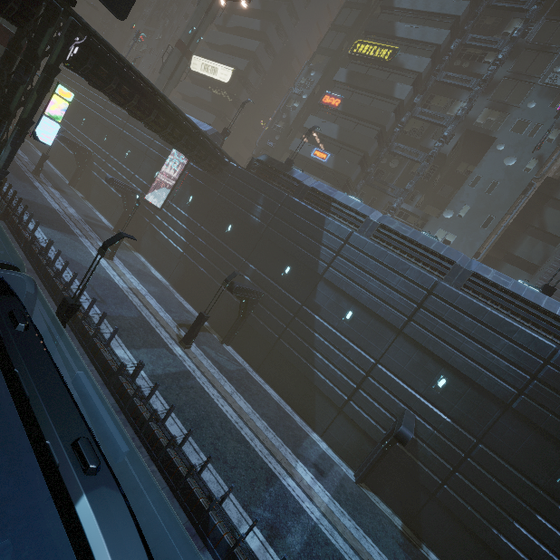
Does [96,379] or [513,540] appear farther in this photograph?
[513,540]

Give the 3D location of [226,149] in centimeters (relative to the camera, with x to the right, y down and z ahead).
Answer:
(-881, -2160, 4837)

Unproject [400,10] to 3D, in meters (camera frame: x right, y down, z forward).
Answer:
(12.97, -28.90, 31.42)

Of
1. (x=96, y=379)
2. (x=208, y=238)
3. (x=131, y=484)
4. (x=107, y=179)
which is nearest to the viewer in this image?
(x=131, y=484)

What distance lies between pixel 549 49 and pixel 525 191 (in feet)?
43.7

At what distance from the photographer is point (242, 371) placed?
64.5ft

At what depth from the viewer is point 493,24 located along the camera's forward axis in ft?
97.6

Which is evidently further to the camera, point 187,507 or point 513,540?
point 513,540

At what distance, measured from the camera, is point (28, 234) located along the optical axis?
1820cm

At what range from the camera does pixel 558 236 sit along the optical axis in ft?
84.6

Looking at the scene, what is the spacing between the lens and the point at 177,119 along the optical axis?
1979cm

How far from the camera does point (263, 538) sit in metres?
9.89

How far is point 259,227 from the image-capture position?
22582mm

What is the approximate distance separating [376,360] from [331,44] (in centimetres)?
3874

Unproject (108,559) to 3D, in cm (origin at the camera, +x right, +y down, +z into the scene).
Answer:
(-173, 281, 289)

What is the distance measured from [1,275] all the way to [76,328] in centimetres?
788

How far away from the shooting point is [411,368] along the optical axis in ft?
54.3

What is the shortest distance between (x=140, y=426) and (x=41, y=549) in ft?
22.3

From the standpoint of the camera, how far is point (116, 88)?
56.0 feet

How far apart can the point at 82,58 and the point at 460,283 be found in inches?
923

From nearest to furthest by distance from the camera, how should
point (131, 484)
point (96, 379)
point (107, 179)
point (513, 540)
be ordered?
1. point (131, 484)
2. point (96, 379)
3. point (513, 540)
4. point (107, 179)

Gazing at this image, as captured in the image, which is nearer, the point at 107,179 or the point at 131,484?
the point at 131,484

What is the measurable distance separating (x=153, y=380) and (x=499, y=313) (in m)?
18.0
